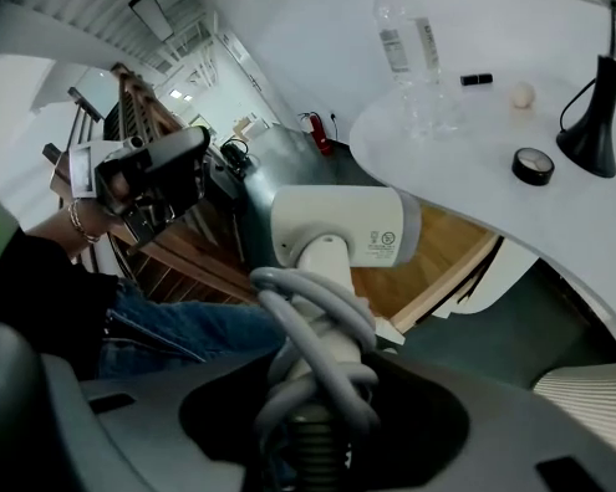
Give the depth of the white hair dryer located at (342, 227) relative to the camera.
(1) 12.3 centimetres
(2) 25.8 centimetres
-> (1)
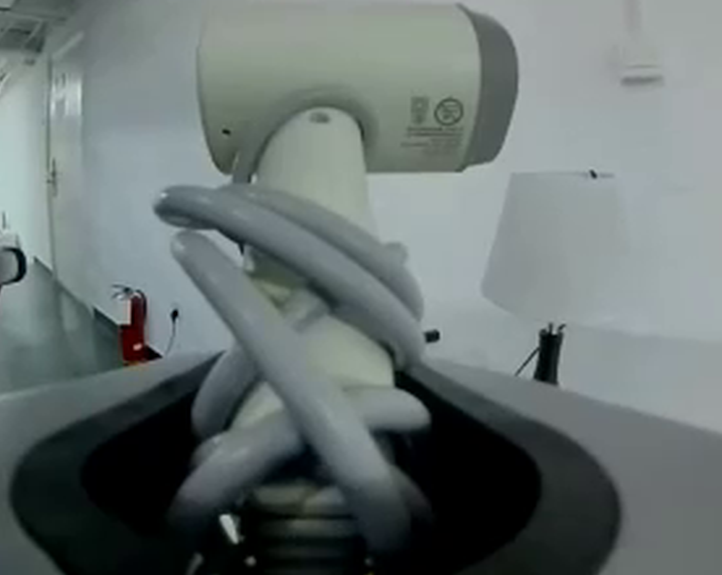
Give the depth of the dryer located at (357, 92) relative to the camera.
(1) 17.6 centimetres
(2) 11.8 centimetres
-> (2)
